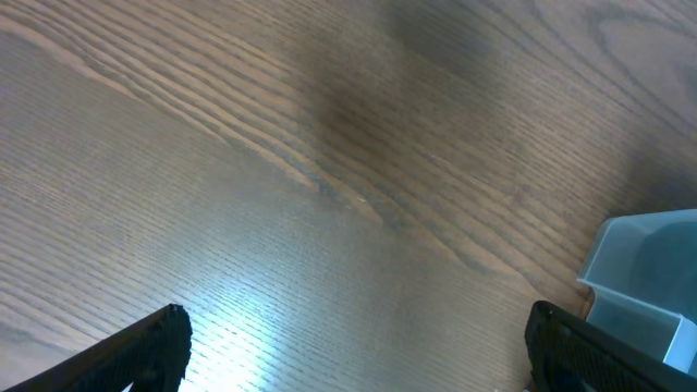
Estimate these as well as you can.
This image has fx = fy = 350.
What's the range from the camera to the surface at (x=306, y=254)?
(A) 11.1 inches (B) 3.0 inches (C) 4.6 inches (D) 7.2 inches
(A) 11.1 inches
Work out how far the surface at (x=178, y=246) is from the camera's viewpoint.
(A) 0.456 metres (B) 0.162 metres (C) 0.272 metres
(C) 0.272 metres
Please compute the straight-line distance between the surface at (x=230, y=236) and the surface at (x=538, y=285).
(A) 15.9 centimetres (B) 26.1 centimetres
(B) 26.1 centimetres
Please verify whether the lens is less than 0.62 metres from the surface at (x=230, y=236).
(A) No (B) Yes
(B) Yes
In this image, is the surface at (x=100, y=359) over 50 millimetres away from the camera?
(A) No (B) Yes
(B) Yes
